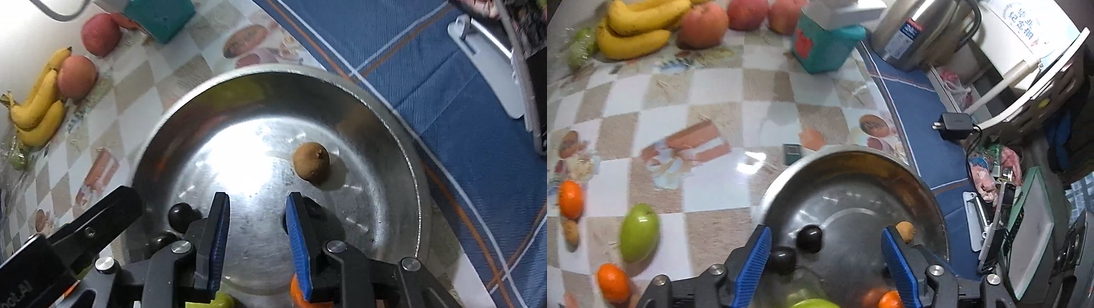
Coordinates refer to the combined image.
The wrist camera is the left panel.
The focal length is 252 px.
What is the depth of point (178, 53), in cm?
29.1
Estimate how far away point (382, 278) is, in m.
0.065
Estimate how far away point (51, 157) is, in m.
0.334
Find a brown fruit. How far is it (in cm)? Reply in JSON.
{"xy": [310, 161], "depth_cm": 16.4}
